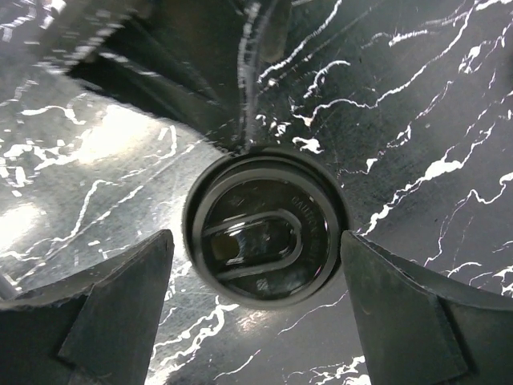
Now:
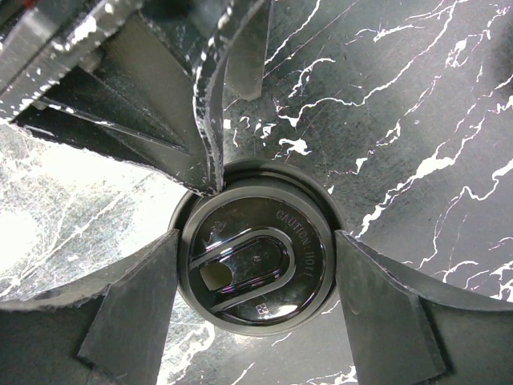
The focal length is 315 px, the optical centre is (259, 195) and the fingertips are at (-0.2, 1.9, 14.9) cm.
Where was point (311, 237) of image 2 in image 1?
[320, 226]
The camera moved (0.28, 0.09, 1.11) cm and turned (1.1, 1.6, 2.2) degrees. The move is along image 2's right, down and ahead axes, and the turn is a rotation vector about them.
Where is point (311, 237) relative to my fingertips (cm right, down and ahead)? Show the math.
Match in image 1: (320, 226)
Lens distortion: small
Without the rotation = (320, 226) rotated by (-1.1, -1.6, -2.2) degrees = (312, 230)
Shift in y = 230 - 237 = -7 px, too small to triangulate
Estimated depth ≈ 13.7 cm
Right of the camera = (x - centre x) * depth / focal length = (311 - 259) * 13.7 / 315 = 2.3 cm
Down from the camera = (y - centre y) * depth / focal length = (237 - 195) * 13.7 / 315 = 1.8 cm
From the fingertips = (right, down, depth) - fingertips = (2.3, 1.8, 13.7) - (-0.2, 1.9, 14.9) = (2.5, -0.1, -1.2) cm
If I closed now, would that point be between the fingertips? maybe
